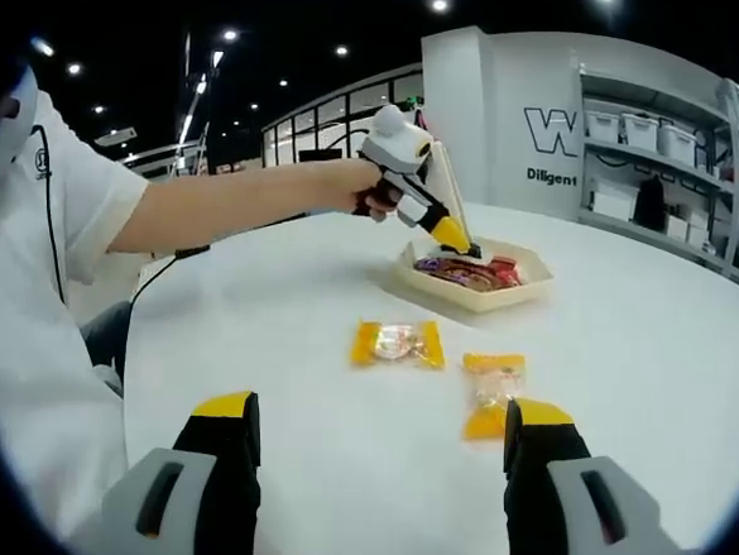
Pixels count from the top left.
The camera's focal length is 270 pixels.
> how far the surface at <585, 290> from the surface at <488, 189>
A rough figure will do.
2419 mm
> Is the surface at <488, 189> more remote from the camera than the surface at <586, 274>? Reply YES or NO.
YES
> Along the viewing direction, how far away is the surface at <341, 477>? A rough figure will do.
115 mm
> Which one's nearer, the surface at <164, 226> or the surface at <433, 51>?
the surface at <164, 226>
